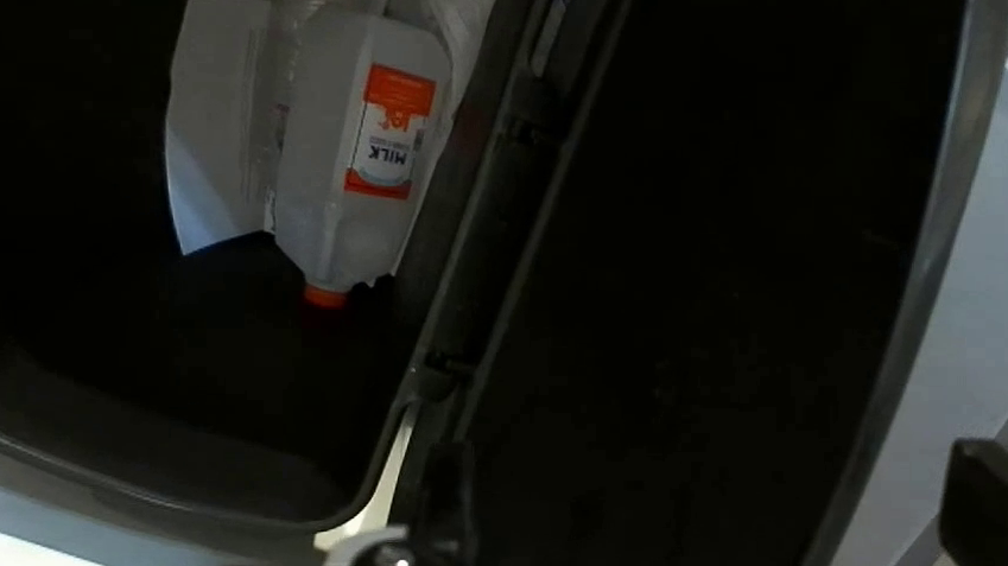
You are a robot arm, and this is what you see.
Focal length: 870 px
If pixel rows were numbered from the bottom of the photo upward, which of the orange-red cap at <324, 298> or the orange-red label at <398, 94> would sit on a lower-numbered row?
A: the orange-red label B: the orange-red cap
B
If the image is read out row by row starting from the top, is the orange-red label at <398, 94> reached before the orange-red cap at <324, 298>?
A: no B: yes
B
